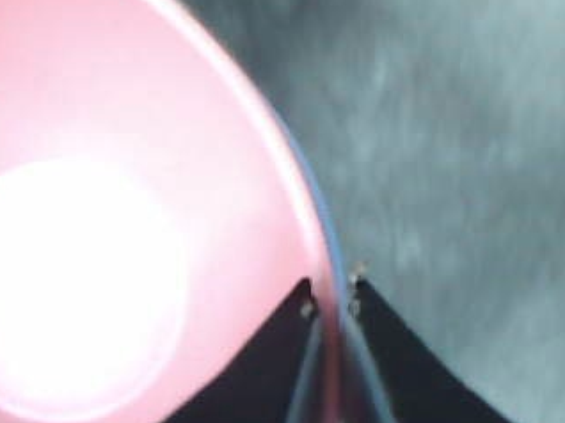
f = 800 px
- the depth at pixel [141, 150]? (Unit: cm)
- 18.0 centimetres.
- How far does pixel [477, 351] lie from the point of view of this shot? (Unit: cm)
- 21.9 centimetres.
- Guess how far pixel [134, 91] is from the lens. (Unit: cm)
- 16.8 centimetres.
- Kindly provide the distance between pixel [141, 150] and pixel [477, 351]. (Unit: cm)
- 10.6 centimetres.
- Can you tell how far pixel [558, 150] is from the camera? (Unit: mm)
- 216 millimetres.
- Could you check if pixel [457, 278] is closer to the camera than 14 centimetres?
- Nope.
